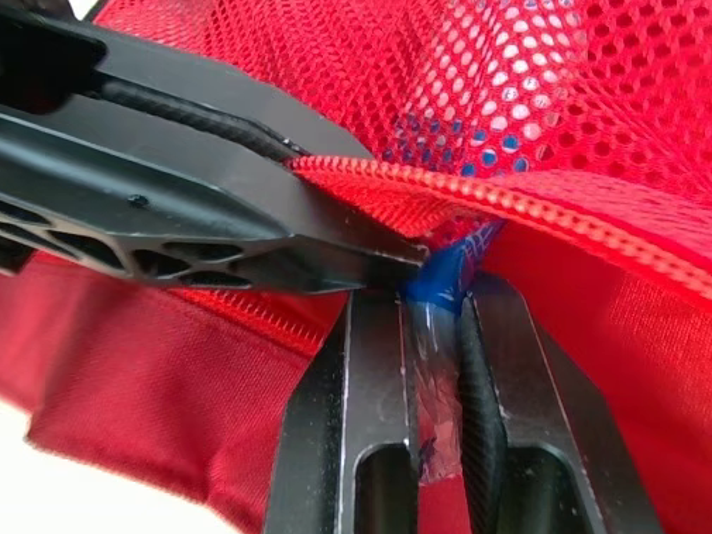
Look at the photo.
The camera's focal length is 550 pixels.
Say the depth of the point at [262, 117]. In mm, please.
Approximately 75 mm

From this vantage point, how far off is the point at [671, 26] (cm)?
Approximately 9.6 cm

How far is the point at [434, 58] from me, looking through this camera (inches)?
Approximately 4.3 in

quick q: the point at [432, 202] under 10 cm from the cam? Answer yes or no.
Yes

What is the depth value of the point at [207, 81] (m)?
Approximately 0.077 m

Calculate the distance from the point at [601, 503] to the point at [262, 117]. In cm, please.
Approximately 6.1 cm

